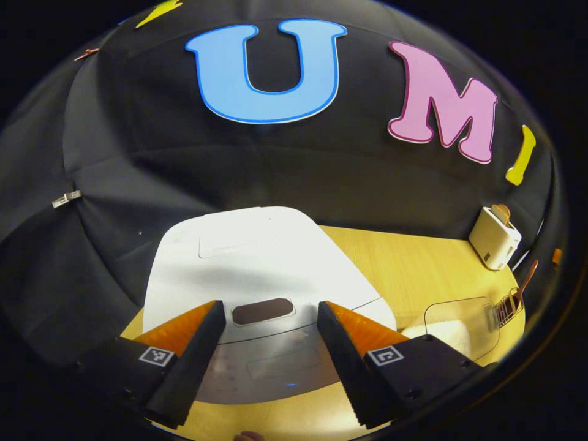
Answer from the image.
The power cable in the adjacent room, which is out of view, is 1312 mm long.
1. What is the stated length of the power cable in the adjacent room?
1312 mm.
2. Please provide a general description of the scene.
A large white appliance with rounded corners stands on a table between the two jaws of a gripper. A white toaster is to the right, near a copper-coloured wire object and a clear board. Behind them hangs a black cloth decorated with colourful cut-out letters.
3. If I'm looking through this camera, how far away is the white rice cooker at (x=258, y=263) in centimeters? Digits only.
21.4
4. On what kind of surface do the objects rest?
A light wooden table.
